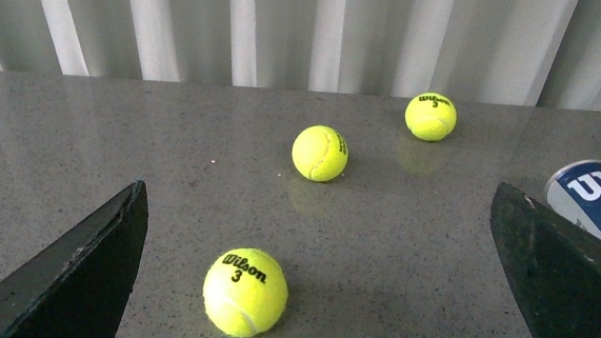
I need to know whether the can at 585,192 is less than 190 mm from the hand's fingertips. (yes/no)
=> no
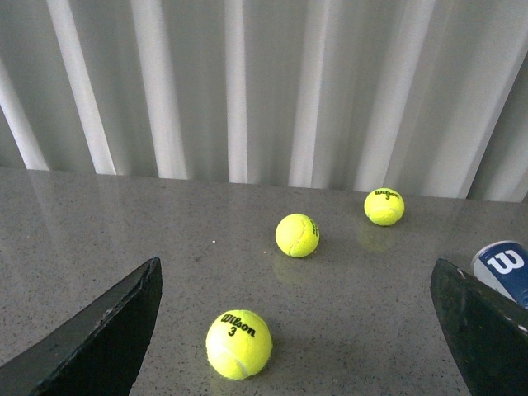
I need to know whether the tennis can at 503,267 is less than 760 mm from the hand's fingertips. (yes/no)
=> yes
